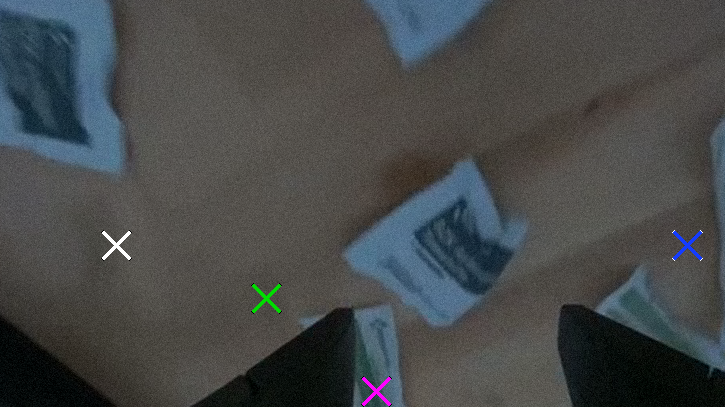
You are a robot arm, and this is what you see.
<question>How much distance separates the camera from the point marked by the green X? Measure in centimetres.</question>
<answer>18.1</answer>
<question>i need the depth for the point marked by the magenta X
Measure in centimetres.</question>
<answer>20.0</answer>
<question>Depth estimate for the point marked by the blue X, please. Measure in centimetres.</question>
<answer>15.9</answer>
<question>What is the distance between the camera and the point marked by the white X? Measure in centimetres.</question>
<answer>17.5</answer>
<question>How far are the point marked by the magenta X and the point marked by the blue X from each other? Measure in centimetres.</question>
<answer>12.5</answer>
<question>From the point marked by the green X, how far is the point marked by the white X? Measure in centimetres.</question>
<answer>5.1</answer>
